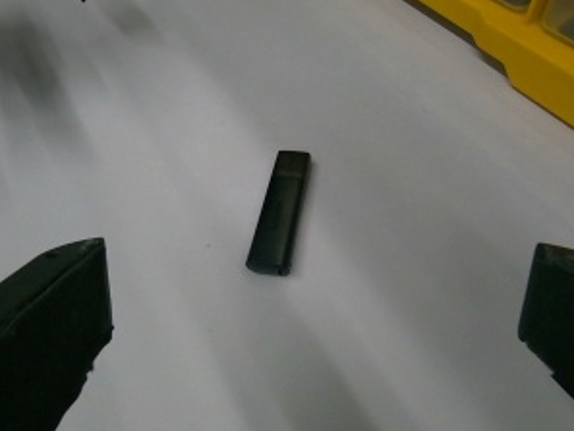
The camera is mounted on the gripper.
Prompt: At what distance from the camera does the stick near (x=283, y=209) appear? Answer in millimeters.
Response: About 185 mm.

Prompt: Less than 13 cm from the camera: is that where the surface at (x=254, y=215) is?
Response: Nope.

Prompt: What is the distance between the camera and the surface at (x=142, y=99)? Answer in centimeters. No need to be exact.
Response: About 25 cm.

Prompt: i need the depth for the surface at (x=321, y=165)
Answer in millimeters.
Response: About 207 mm.

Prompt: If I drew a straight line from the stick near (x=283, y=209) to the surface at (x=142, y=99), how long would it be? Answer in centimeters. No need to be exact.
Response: About 13 cm.

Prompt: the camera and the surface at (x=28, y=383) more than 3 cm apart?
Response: Yep.

